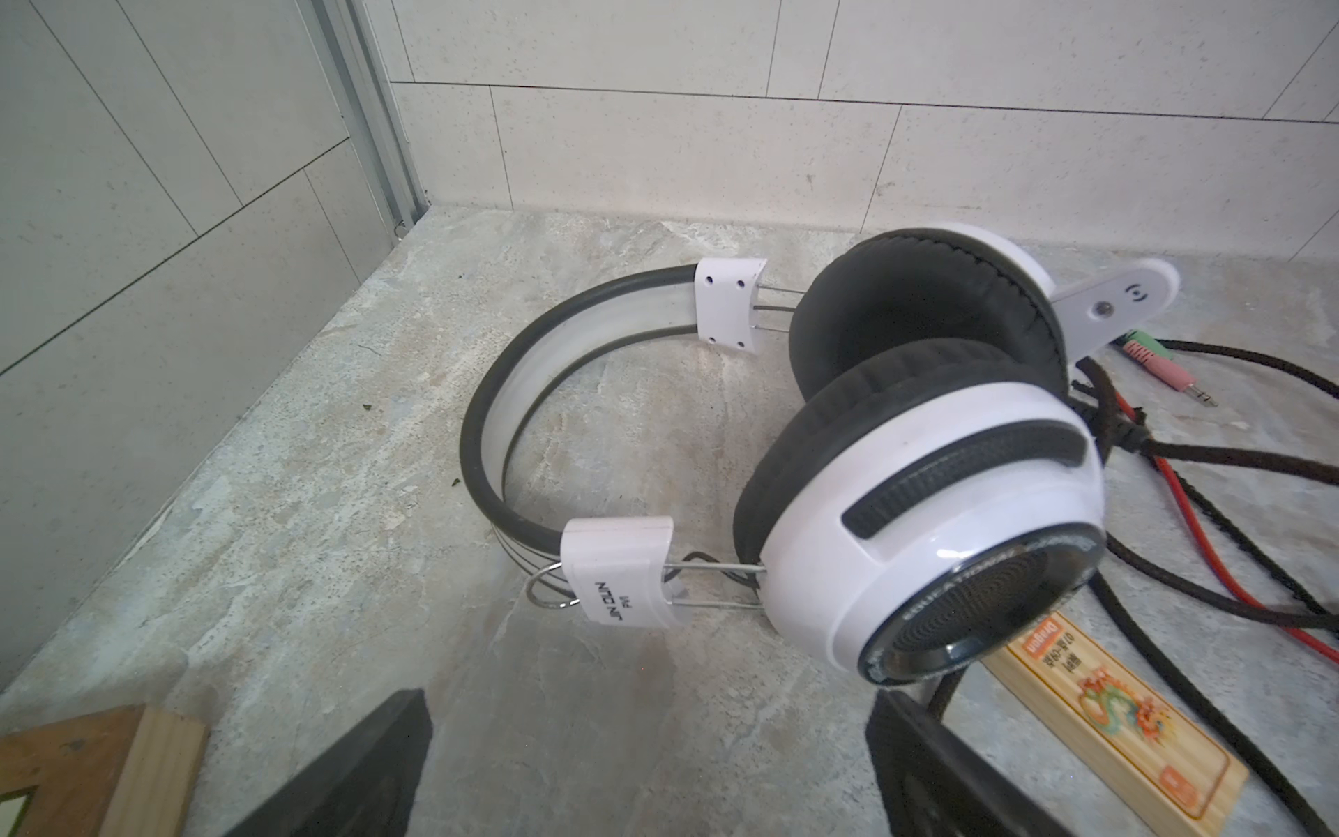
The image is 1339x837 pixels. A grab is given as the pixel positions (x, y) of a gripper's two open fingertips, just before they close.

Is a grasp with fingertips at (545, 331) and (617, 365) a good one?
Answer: Yes

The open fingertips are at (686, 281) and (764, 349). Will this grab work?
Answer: No

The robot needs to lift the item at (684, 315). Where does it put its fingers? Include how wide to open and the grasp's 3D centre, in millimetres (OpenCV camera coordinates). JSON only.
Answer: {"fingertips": [[453, 408], [581, 395]], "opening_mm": 64, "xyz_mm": [-65, -20, 237]}

